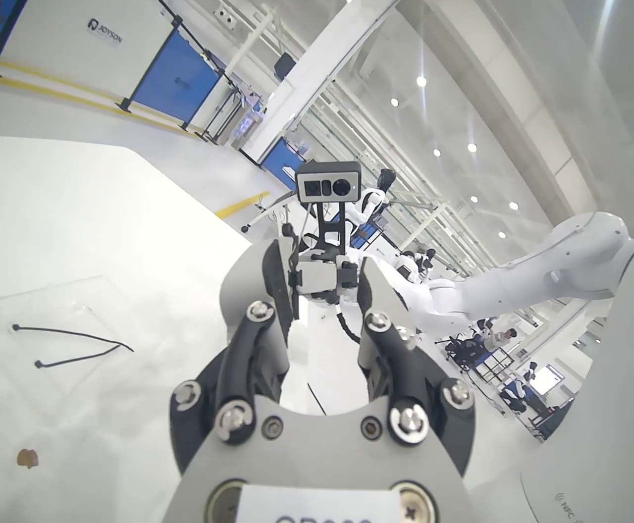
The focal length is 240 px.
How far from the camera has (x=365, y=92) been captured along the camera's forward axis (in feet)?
15.796

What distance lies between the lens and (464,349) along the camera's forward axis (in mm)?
5453

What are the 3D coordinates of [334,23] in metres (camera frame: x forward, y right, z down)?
(3.547, 0.199, -3.798)

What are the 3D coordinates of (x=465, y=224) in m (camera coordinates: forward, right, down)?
(5.410, 3.321, -0.871)

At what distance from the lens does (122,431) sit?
18.2 cm

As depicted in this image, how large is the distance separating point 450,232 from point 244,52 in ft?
18.286

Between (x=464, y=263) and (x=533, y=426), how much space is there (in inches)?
167.94

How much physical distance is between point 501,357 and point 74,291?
7.384 meters

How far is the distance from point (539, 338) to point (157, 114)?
8135 mm

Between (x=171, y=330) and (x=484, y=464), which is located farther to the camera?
(x=484, y=464)

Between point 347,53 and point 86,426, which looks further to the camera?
point 347,53

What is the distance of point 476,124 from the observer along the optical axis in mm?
4197

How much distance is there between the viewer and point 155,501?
162mm

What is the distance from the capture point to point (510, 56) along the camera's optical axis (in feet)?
9.617

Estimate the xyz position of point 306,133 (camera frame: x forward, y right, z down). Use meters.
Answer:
(5.410, -0.337, -2.953)

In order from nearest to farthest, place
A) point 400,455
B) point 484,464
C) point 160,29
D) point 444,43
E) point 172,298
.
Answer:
point 400,455, point 172,298, point 160,29, point 484,464, point 444,43

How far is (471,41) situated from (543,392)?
7.231 meters

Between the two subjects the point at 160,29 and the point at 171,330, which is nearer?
the point at 171,330

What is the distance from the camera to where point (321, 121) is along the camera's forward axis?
208.58 inches

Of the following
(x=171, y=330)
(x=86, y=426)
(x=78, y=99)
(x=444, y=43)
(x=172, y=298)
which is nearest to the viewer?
(x=86, y=426)

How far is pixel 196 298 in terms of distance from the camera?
14.21 inches

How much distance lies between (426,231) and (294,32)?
4852 mm

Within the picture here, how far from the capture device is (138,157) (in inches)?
21.73
